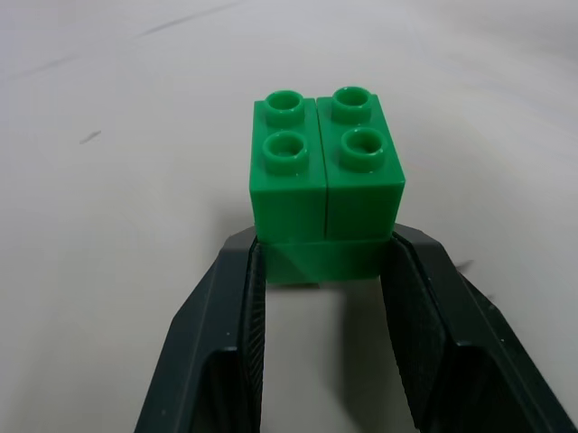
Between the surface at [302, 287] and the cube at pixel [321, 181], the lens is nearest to the cube at pixel [321, 181].
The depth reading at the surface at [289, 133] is three inches.
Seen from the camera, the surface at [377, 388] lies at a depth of three inches.
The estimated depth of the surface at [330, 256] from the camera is four inches.
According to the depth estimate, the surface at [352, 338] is four inches from the camera.
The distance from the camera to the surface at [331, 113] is four inches.
